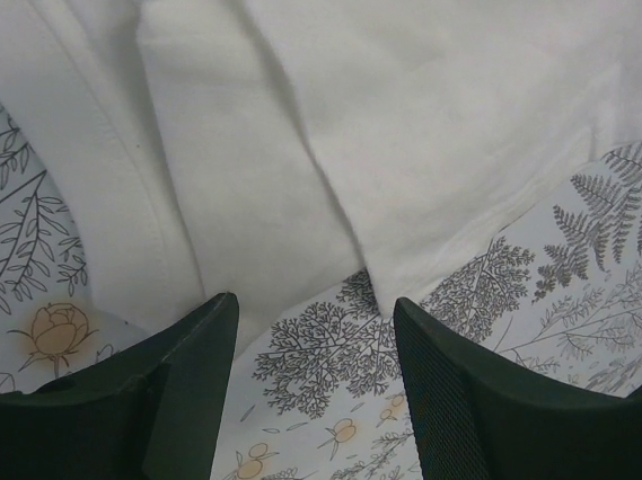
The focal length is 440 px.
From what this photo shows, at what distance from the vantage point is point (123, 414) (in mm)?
64

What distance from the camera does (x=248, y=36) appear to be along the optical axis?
0.380ft

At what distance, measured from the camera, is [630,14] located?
16.1cm

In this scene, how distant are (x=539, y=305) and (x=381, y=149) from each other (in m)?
0.15

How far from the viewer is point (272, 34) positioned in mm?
116

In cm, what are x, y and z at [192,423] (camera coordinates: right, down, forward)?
(-2.9, 4.2, 9.9)

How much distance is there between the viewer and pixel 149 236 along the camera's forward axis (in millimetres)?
136

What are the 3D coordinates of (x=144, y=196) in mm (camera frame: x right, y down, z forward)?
(-54, -13, 134)

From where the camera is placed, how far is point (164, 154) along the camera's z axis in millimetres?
133

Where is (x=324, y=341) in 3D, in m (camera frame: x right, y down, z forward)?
(0.001, 0.043, 0.185)

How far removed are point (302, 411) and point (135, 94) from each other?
0.14 meters

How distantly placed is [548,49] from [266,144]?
103 mm

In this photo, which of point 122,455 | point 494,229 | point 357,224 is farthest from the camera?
point 494,229

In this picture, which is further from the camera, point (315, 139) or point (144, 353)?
point (315, 139)

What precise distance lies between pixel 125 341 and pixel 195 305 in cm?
2.8

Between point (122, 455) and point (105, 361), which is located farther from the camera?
point (105, 361)

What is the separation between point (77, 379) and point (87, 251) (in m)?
0.07

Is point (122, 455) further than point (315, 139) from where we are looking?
No

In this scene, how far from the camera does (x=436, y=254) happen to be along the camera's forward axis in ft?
0.57

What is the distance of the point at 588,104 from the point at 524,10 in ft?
0.20

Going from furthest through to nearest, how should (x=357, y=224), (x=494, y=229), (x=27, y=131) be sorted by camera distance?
(x=494, y=229)
(x=357, y=224)
(x=27, y=131)

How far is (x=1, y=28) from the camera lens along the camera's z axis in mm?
107

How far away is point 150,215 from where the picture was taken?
135 mm
